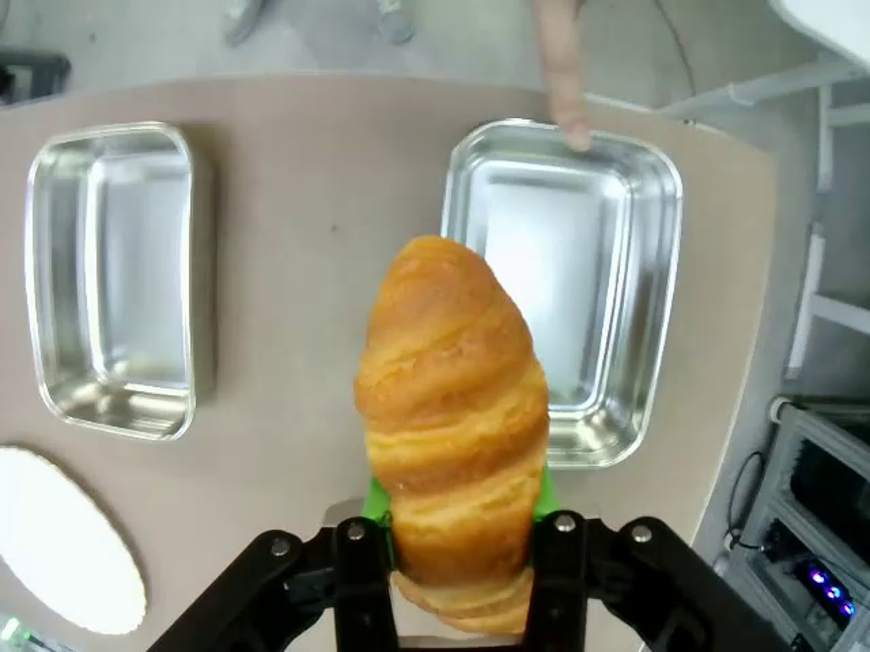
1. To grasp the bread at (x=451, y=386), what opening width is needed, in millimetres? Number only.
43
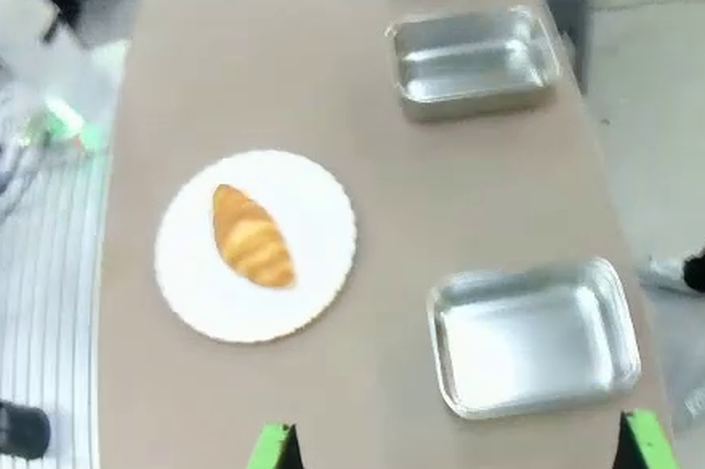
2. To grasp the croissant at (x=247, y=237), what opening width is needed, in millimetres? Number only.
65
